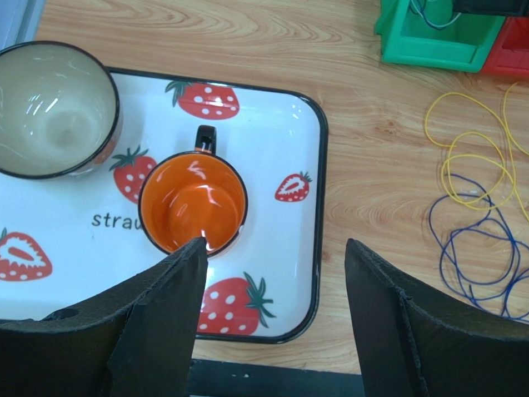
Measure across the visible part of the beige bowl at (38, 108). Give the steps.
Actual size ≈ 12.4 cm
Opposite edges: (38, 41), (38, 178)
Size in pixels = 178 - 41 = 137 px
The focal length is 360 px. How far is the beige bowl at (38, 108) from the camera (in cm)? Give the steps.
Distance from the camera = focal length · actual size / size in pixels = 360 · 12.4 / 137 = 32.6 cm
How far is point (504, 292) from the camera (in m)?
0.397
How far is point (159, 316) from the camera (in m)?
0.089
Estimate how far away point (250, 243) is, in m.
0.375
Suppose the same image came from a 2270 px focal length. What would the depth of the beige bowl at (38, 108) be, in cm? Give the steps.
Distance from the camera = focal length · actual size / size in pixels = 2270 · 12.4 / 137 = 205.5 cm
